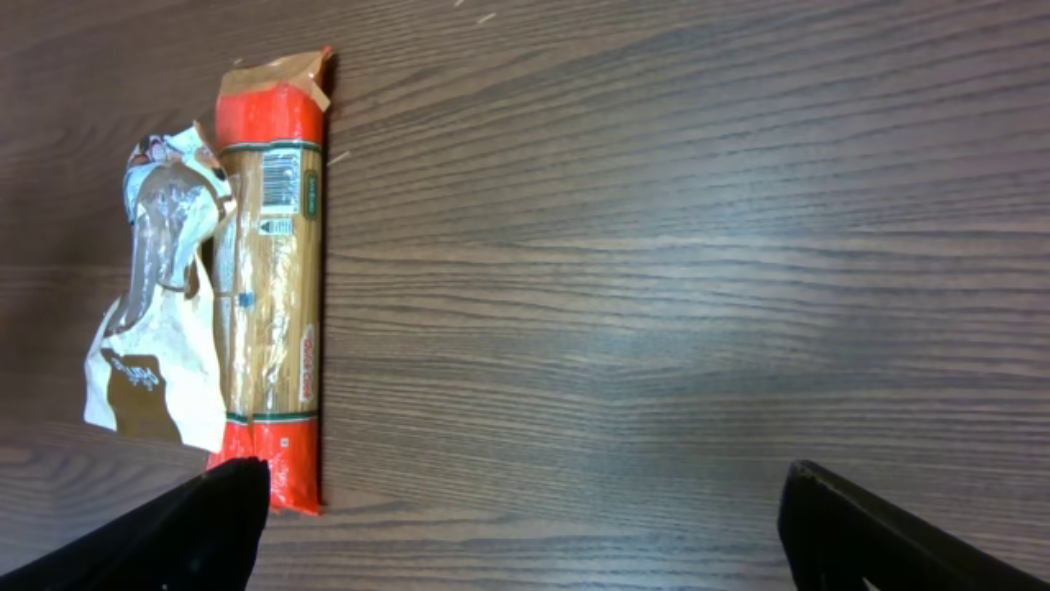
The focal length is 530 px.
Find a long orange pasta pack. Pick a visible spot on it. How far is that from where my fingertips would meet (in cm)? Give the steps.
Where the fingertips would meet: pixel (519, 488), depth ≈ 9.5 cm
Long orange pasta pack: pixel (273, 281), depth ≈ 34.6 cm
Forward = object depth - fingertip depth = 34.6 - 9.5 = 25.1 cm
Right of the fingertips ≈ -16.1 cm
Down from the fingertips ≈ -4.2 cm
Distance = √(forward² + right² + down²) = √(25.1² + (-16.1)² + (-4.2)²) = 30.1 cm
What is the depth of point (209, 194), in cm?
36.5
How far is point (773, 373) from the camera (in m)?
0.278
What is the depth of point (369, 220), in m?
0.363
